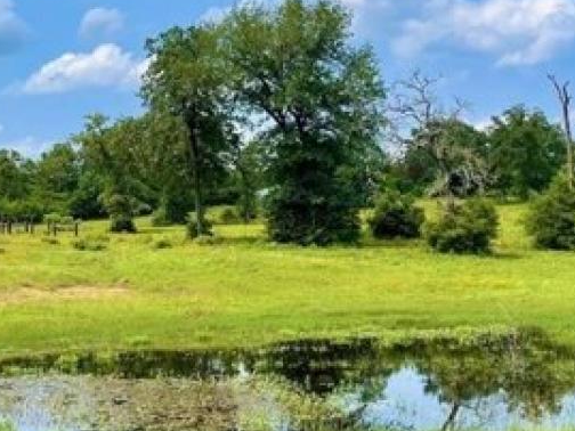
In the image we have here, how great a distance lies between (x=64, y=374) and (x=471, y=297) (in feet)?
57.5

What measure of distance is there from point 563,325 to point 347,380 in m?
9.02

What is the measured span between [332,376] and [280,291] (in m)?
16.3

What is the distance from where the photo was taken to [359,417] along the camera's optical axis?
1866cm

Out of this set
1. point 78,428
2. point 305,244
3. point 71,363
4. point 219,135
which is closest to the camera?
point 78,428

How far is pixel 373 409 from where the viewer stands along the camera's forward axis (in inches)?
766

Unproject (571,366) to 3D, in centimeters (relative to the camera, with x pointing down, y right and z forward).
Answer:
(320, 595, 2329)

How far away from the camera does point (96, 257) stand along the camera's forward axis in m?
48.2

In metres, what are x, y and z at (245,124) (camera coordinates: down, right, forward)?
(-5.96, -2.76, 69.54)

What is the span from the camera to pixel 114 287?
38981 millimetres

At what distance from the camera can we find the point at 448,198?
72.4 meters

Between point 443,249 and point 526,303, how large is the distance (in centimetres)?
1902

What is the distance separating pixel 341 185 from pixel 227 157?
13.1 meters

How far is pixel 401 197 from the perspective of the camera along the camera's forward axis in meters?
65.5

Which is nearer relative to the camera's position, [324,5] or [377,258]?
[377,258]

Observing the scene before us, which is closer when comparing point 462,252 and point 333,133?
point 462,252

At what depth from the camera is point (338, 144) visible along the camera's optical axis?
6441cm

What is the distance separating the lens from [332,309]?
33.5 m

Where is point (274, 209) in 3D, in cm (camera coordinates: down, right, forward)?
(-38, -81, 6306)

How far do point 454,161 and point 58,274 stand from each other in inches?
1852

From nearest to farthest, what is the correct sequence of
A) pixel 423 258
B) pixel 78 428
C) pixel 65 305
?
pixel 78 428
pixel 65 305
pixel 423 258

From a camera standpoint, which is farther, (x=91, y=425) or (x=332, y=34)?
(x=332, y=34)

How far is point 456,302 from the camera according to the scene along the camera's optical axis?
3507 cm
